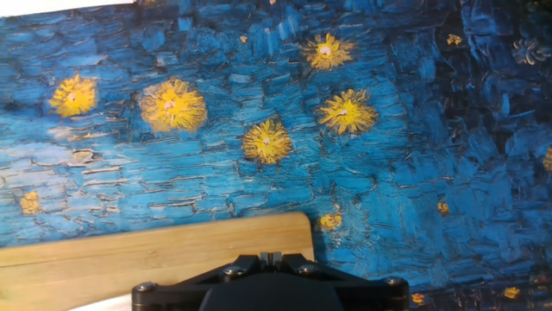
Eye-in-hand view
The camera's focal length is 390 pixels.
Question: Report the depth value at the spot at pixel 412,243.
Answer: 42.4 cm.

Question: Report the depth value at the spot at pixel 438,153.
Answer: 42.8 cm.

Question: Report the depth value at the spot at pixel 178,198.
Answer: 41.6 cm.

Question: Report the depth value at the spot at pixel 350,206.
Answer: 42.2 cm.

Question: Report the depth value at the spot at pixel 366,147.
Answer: 42.5 cm.

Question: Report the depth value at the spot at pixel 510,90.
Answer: 43.4 cm.

